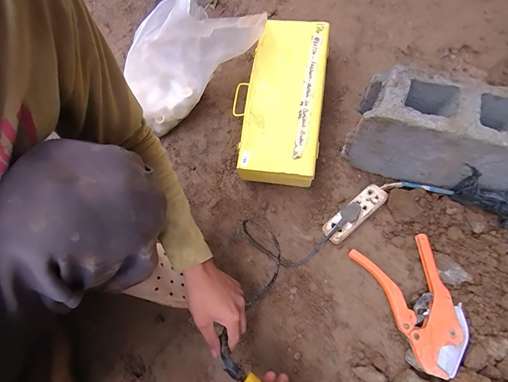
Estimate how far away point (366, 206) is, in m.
0.549
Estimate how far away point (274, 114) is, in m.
0.595
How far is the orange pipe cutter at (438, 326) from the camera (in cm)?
48.4
